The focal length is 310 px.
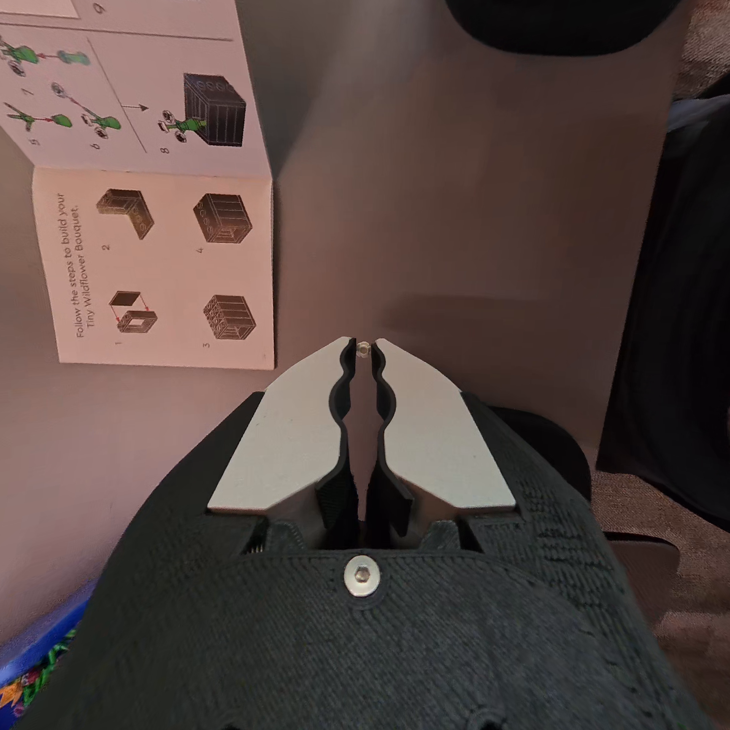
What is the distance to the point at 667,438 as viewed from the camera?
186 millimetres

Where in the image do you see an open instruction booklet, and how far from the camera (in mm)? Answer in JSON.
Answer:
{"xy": [158, 221], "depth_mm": 161}

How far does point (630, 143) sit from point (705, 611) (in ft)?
5.51

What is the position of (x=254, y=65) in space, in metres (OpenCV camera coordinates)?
(-0.056, -0.153, 0.156)

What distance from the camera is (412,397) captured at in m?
0.09

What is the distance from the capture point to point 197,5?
0.360 ft

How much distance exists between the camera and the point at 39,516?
0.614 feet

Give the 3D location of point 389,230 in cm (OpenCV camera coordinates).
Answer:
(1.3, -7.4, 16.9)

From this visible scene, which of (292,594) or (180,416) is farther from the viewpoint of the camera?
(180,416)

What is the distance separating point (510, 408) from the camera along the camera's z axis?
181mm

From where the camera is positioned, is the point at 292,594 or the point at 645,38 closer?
the point at 292,594

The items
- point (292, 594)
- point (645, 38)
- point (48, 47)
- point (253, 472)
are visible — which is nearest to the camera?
point (292, 594)

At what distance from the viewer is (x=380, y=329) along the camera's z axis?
6.96 inches

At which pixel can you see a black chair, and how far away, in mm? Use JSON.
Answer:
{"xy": [553, 23], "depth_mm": 145}

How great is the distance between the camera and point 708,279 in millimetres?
157

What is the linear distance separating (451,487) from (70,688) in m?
0.07

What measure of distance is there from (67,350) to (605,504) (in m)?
1.34

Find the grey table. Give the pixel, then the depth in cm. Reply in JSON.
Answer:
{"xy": [474, 197], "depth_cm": 16.8}

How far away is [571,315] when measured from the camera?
0.18 meters

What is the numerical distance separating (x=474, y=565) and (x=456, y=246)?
0.16 metres
